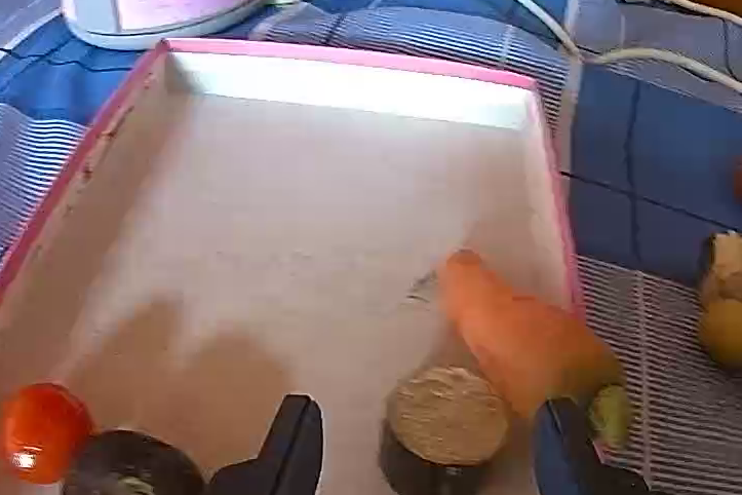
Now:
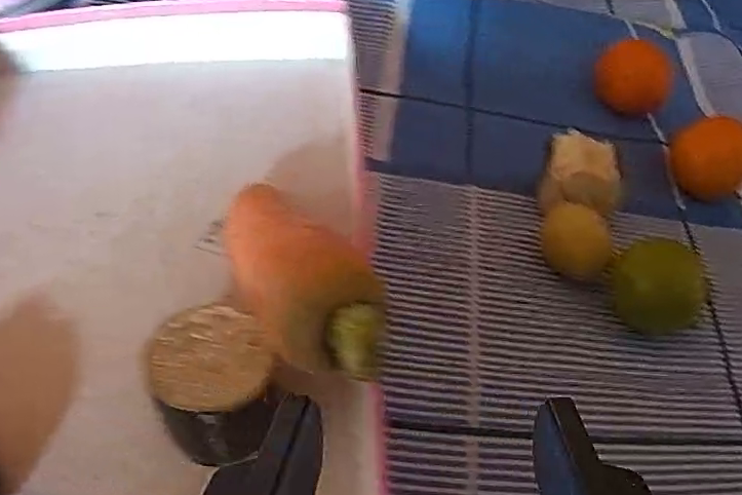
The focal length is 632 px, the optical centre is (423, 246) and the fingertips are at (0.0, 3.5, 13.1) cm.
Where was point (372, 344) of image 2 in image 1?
[624, 421]
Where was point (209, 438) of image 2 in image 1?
[442, 487]
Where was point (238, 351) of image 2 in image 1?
[476, 411]
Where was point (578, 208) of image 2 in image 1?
[734, 303]
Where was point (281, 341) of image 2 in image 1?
[529, 408]
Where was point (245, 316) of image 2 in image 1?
[477, 378]
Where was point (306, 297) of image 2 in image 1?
[566, 374]
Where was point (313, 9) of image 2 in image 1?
[508, 84]
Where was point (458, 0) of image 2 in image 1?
[620, 86]
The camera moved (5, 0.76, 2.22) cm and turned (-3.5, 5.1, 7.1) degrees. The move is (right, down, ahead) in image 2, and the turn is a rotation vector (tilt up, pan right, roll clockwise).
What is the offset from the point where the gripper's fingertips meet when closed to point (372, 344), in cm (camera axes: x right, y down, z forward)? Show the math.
In image 1: (624, 421)
Lens distortion: too large to triangulate
Depth by eye ≈ 12.4 cm
Right of the camera = (x − centre x) × depth / focal length = (372 − 423) × 12.4 / 632 = -1.0 cm
Down from the camera = (y − centre y) × depth / focal length = (344 − 246) × 12.4 / 632 = 1.9 cm
From the fingertips = (right, down, depth) − fingertips = (-1.0, 1.9, 12.4) − (0.0, 3.5, 13.1) = (-1.0, -1.6, -0.7) cm
Is that point where the fingertips would close? maybe
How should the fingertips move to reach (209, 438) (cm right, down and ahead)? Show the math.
In image 1: (442, 487)
Lens distortion: too large to triangulate
Depth by eye ≈ 14.3 cm
Right of the camera ≈ -5.2 cm
Down from the camera ≈ 4.7 cm
From the fingertips = (right, down, depth) − fingertips = (-5.2, 4.7, 14.3) − (0.0, 3.5, 13.1) = (-5.2, 1.2, 1.2) cm
Is that point where the fingertips would close? no
